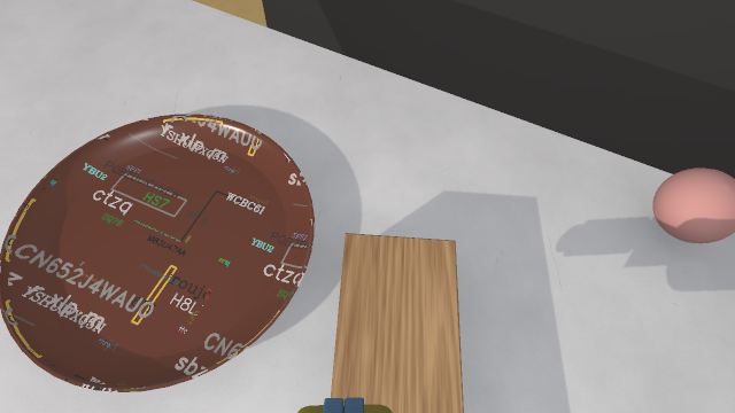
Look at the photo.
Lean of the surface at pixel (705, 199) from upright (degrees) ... 54
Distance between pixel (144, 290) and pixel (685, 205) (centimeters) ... 29
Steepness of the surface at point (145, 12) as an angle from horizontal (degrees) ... 0
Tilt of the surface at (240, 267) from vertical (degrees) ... 90
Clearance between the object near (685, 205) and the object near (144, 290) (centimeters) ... 20
